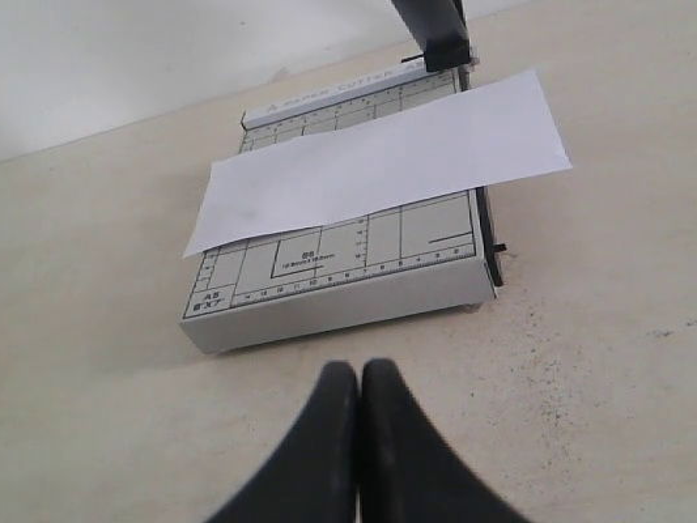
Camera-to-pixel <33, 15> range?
25.9 inches

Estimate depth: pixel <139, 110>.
28.8 inches

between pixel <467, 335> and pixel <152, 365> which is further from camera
pixel <152, 365>

